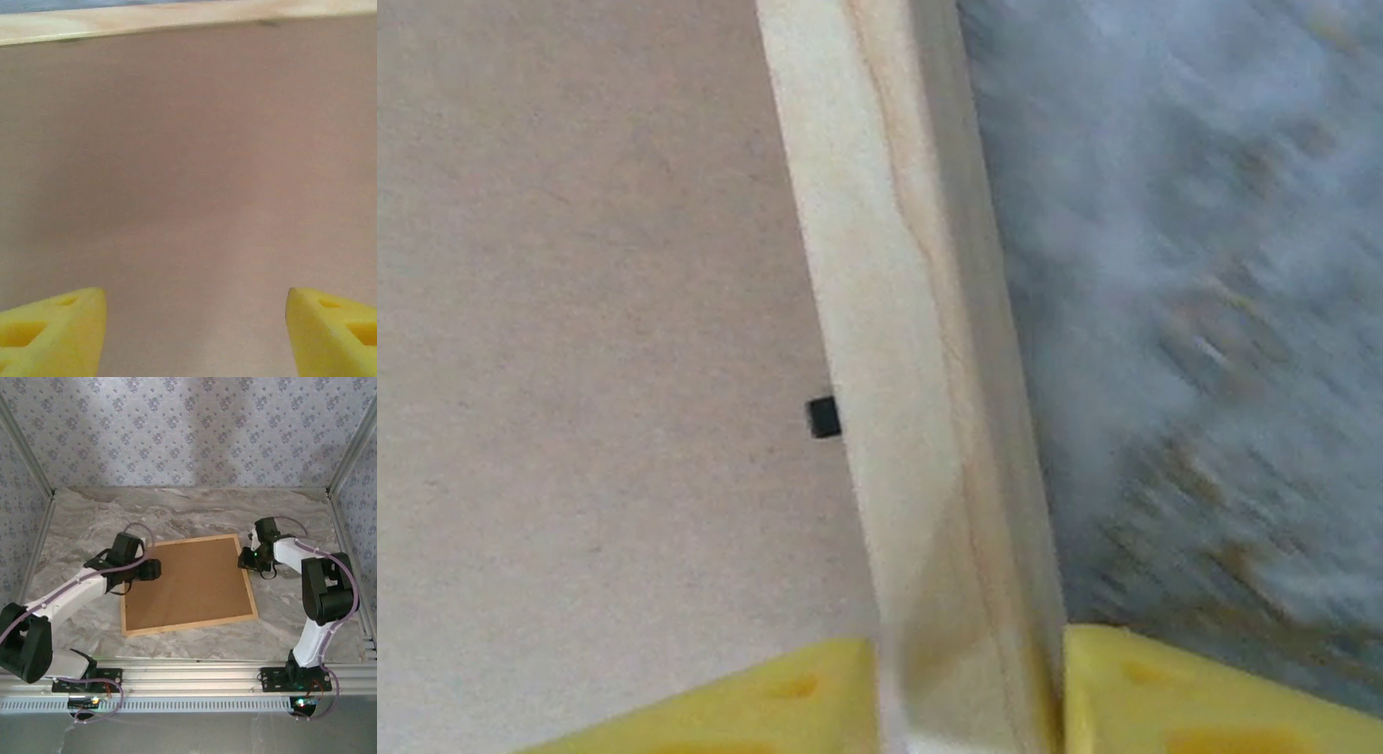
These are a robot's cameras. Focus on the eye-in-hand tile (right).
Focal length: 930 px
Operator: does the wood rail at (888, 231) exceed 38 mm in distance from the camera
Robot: Yes.
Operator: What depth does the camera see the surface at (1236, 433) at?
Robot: About 92 mm.
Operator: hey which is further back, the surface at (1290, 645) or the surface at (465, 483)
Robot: The surface at (465, 483).
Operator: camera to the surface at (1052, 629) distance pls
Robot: About 96 mm.
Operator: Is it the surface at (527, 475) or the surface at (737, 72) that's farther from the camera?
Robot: The surface at (527, 475).
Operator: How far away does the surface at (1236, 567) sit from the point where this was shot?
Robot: About 95 mm.
